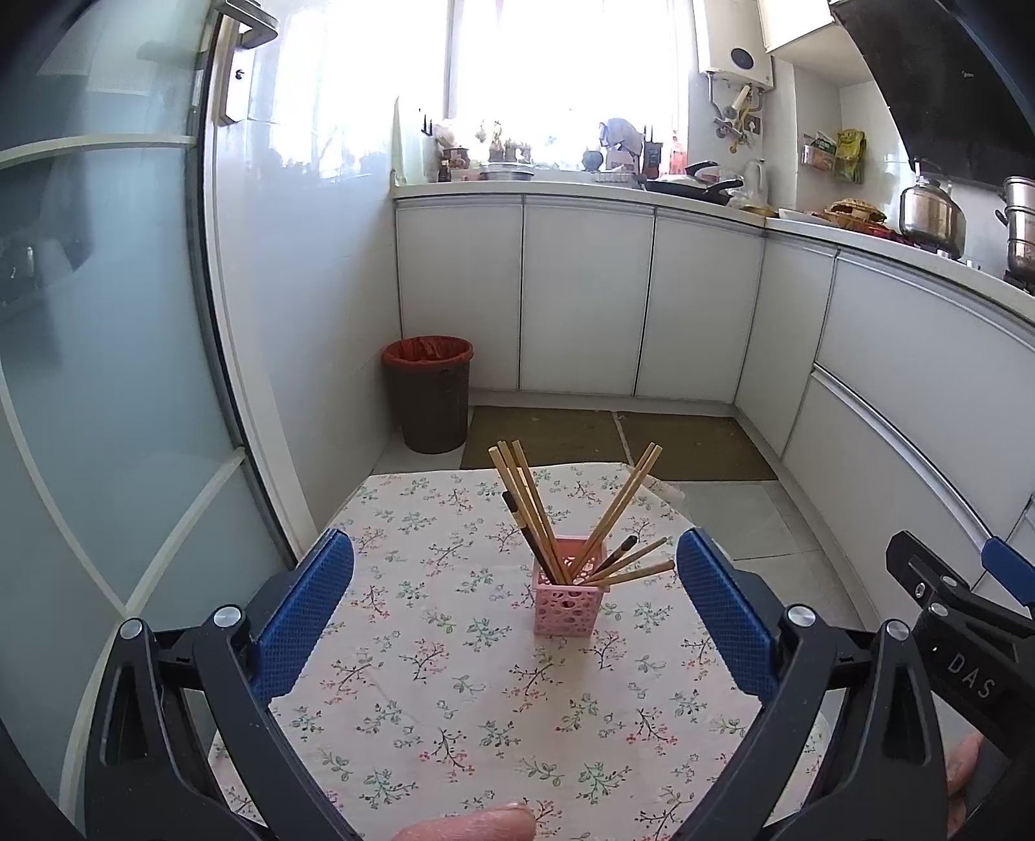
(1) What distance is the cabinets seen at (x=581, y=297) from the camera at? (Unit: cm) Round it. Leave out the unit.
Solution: 117
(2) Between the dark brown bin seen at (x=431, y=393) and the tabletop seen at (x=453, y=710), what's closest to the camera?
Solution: tabletop
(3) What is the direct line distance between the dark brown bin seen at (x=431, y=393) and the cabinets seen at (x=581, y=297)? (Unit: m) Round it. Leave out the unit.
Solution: 0.54
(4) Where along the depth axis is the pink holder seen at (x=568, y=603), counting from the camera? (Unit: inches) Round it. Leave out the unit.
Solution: 15
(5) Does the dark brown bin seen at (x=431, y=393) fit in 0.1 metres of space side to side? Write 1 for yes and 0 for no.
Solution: 0
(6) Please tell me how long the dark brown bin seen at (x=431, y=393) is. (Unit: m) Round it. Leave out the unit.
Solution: 0.36
